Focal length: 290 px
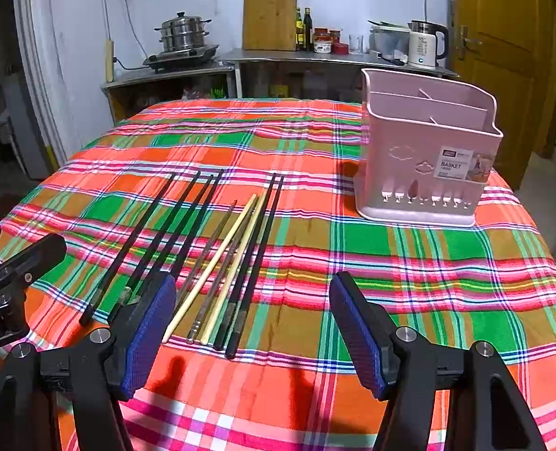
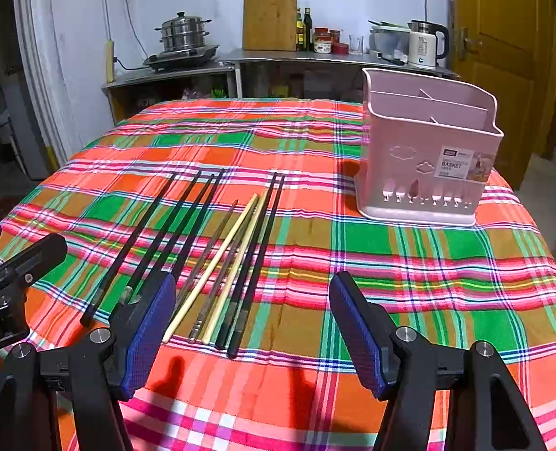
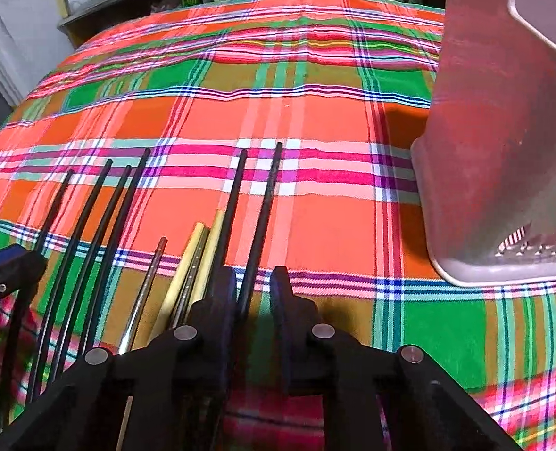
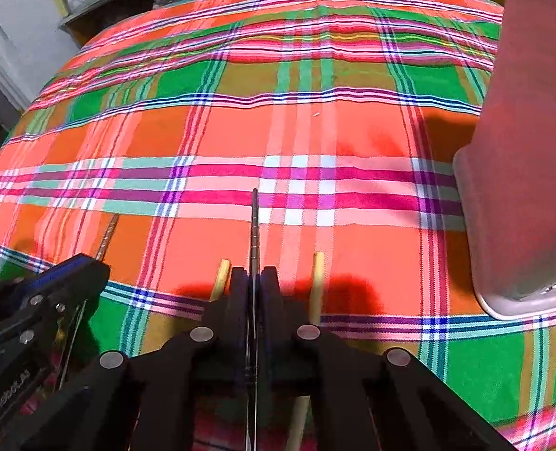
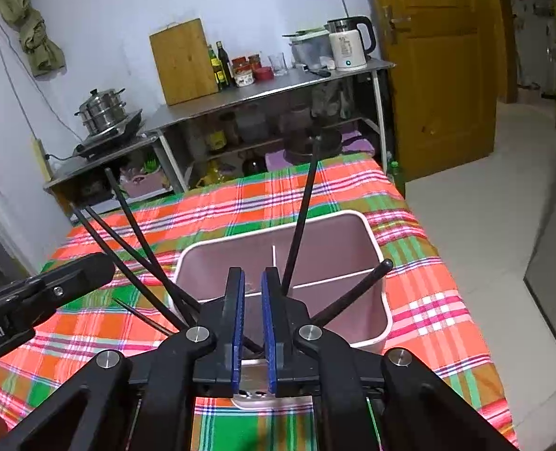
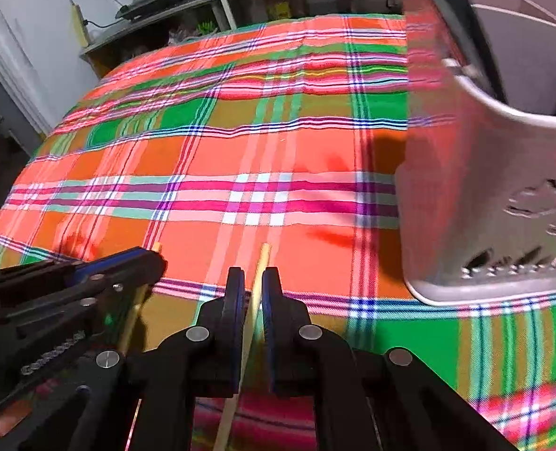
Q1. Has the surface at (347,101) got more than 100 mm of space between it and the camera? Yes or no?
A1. Yes.

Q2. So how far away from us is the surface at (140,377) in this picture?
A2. Around 63 mm.

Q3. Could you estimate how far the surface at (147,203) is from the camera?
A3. Around 204 mm.

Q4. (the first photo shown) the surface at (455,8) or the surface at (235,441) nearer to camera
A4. The surface at (235,441).

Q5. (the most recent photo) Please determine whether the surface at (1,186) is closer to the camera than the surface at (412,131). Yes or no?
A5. No.

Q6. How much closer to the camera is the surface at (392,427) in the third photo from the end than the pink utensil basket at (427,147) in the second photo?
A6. 180 mm.

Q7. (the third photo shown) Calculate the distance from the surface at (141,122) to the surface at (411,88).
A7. Around 209 mm.

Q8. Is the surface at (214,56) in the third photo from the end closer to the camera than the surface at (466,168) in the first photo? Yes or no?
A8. Yes.

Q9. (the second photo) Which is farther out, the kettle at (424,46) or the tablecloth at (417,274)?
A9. The kettle.

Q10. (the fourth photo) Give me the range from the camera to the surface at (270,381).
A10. Around 68 mm.

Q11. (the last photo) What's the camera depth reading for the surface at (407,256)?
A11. Around 140 mm.

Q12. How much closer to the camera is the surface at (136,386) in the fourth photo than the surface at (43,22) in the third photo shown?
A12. 617 mm.

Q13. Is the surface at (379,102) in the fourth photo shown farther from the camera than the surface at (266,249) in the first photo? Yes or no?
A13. No.

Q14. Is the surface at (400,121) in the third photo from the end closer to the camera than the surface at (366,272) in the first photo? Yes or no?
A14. Yes.

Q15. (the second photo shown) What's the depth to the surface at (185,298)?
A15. Around 220 mm.

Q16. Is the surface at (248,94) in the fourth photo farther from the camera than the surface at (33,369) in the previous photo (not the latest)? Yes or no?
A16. No.

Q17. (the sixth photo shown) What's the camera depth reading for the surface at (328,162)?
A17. Around 190 mm.

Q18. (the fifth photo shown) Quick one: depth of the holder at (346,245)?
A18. Around 230 mm.

